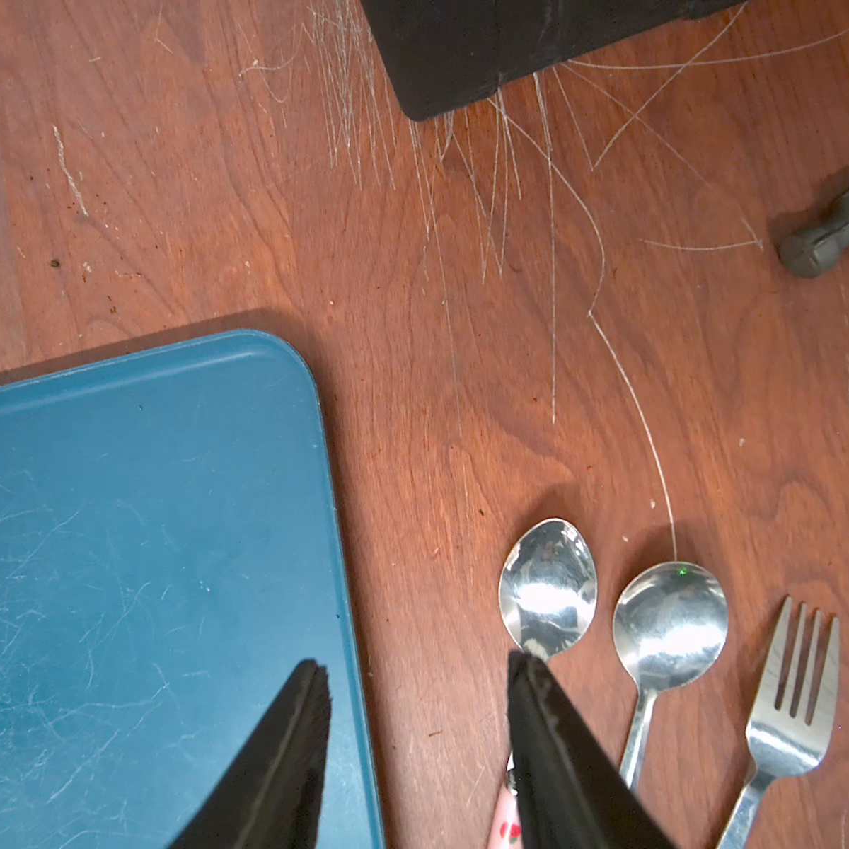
What is the white-handled fork's position relative to the fingertips, in the tool frame? Measure in cm. Digits only. Positive means right and up and forward. -> (12.5, -6.9, 4.1)
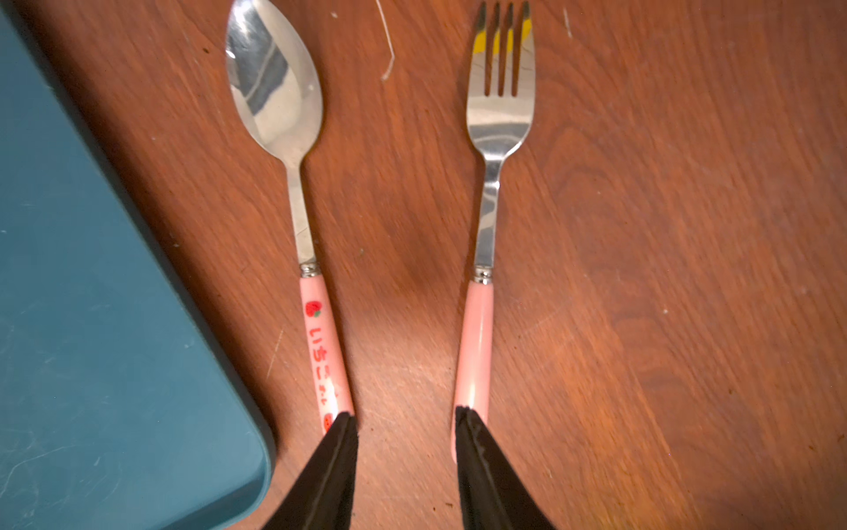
What is the spoon's position relative to the fingertips, in the tool frame? Measure in cm. Digits only. Positive means right and up and forward. -> (-5.2, 9.3, 6.4)
